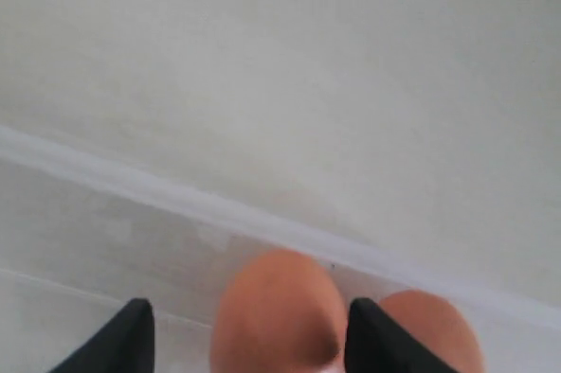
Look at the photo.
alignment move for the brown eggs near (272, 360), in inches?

0.2 inches to the right, 0.3 inches down

